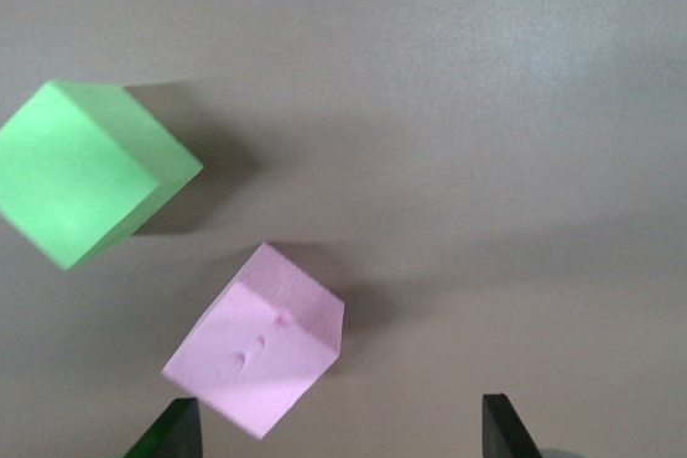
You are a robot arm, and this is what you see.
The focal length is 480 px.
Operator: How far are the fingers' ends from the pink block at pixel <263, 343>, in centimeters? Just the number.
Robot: 7.6
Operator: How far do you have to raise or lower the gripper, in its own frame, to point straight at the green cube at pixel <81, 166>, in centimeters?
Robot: up 8.1
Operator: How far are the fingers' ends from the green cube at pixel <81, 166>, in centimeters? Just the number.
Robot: 14.5
